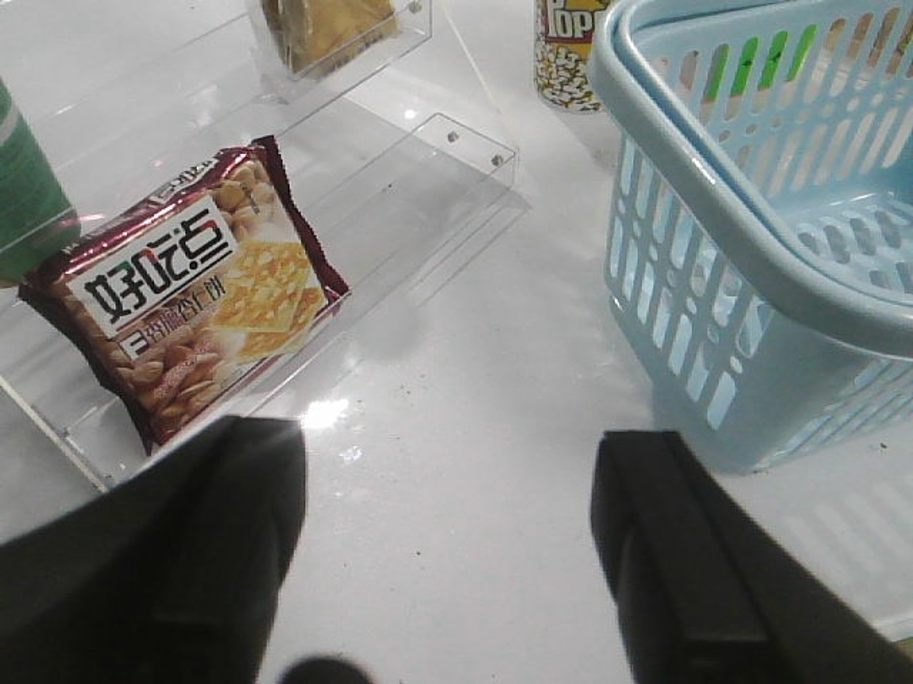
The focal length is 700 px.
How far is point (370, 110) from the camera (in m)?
0.610
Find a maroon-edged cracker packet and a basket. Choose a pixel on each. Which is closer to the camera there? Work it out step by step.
Maroon-edged cracker packet: at (210, 281), depth ≈ 37.2 cm
Basket: at (759, 264), depth ≈ 25.5 cm
Compare the depths: 25.5 < 37.2
Closer: basket
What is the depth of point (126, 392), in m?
0.360
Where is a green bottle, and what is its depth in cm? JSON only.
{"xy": [39, 224], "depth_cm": 33.9}
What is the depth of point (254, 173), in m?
0.376
